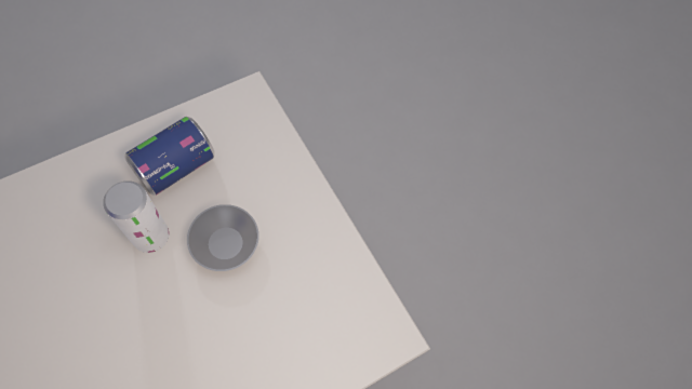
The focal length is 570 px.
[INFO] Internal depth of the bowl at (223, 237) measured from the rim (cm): 2.6 cm
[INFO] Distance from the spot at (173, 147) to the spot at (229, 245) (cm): 16.2 cm
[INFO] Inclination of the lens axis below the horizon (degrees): 65°
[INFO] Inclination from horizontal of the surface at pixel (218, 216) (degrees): 47°
